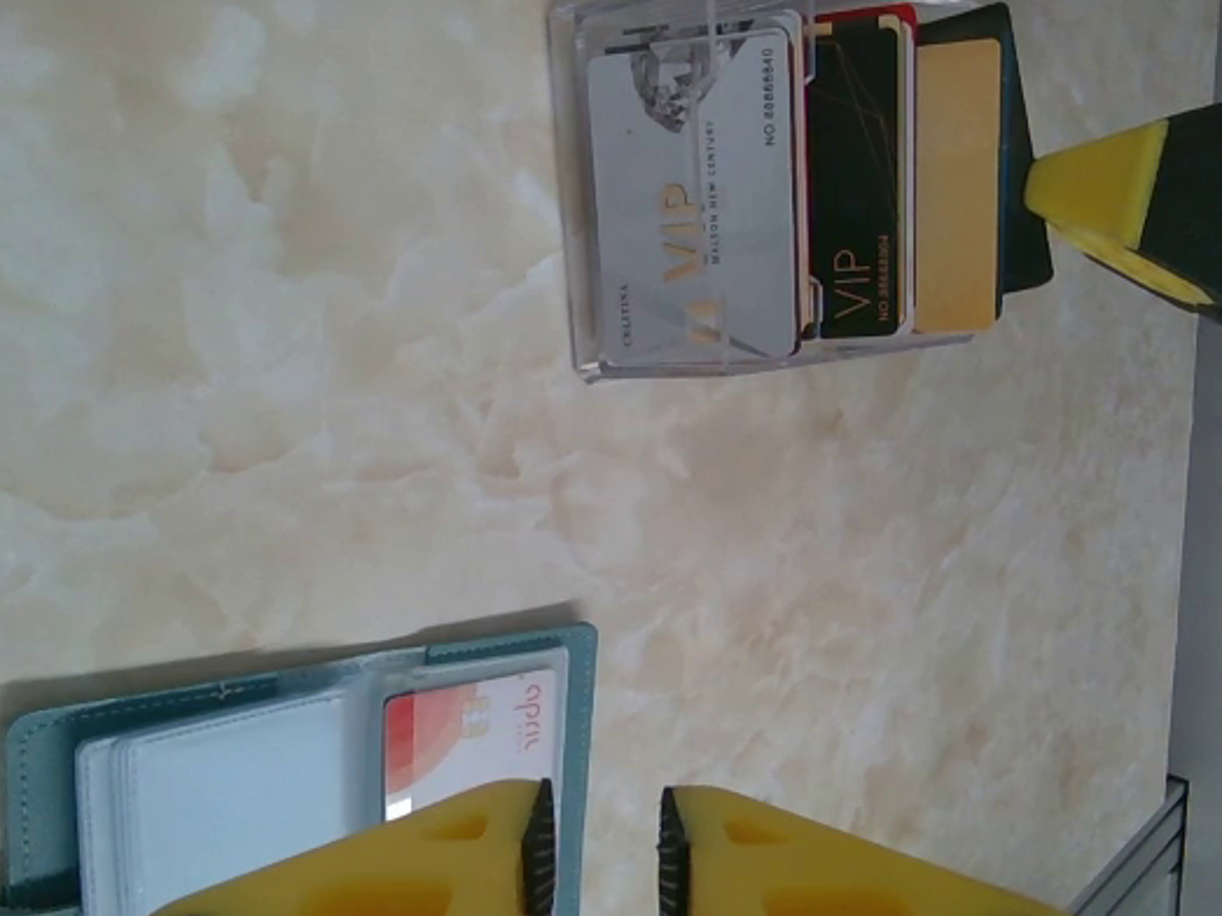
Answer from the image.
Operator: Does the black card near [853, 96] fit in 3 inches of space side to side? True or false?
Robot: true
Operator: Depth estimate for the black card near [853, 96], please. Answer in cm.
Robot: About 26.0 centimeters from the camera.
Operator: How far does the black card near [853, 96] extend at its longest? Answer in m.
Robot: close to 0.089 meters
